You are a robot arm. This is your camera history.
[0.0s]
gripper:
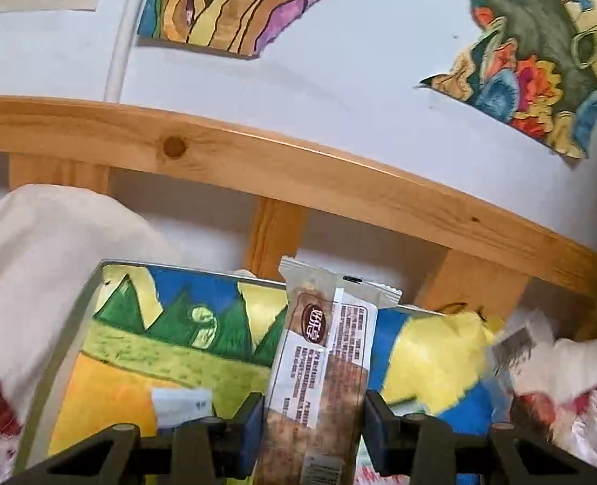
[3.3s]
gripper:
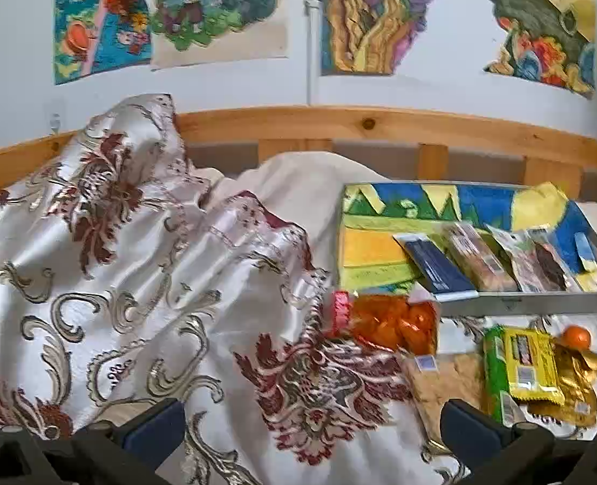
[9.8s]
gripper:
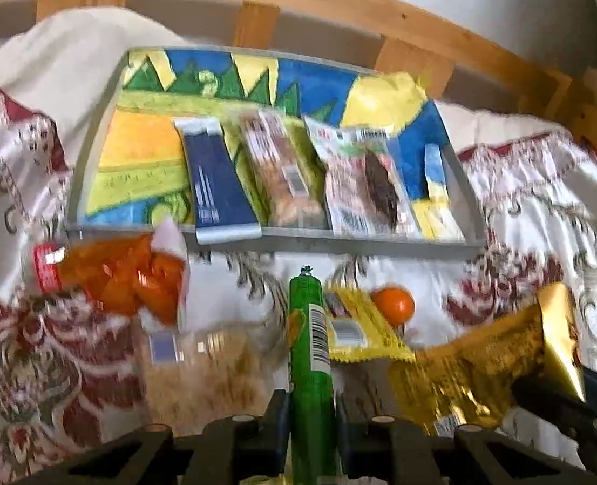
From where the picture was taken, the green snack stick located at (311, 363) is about 15.3 centimeters away.
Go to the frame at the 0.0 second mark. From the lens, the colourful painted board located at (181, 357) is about 28.2 centimeters away.
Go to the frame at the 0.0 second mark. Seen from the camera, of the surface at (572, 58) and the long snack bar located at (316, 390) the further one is the surface at (572, 58).
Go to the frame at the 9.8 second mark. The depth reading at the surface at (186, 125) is 36.3 centimeters.
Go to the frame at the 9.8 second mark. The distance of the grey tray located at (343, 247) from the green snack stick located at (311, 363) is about 16.4 centimeters.
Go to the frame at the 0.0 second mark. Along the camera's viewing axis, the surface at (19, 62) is 32.6 centimeters out.
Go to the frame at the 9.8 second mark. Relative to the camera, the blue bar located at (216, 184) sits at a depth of 29.5 centimeters.
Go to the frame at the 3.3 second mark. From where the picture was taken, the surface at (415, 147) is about 60.6 centimeters away.
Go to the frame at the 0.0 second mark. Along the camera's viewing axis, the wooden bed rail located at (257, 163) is 33.1 centimeters out.
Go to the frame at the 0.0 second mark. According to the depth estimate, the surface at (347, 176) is 33.7 centimeters from the camera.
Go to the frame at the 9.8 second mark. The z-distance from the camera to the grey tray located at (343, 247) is 30.9 centimeters.
